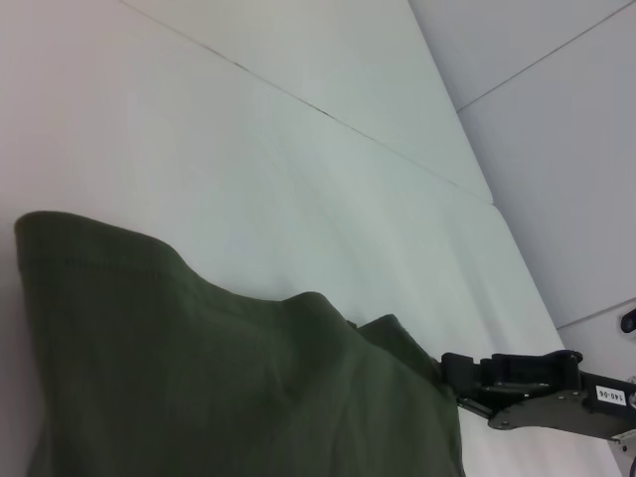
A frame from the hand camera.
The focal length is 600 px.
the surface at (627, 419) vs the surface at (303, 114) closest ... surface at (627, 419)
the surface at (233, 414) depth value (cm) ... 24.3
the surface at (386, 184) z distance from camera (cm) ... 59.5
the surface at (134, 261) distance from viewpoint (cm) ... 23.4
more remote of the surface at (19, 245) and the surface at (452, 294) ... surface at (452, 294)
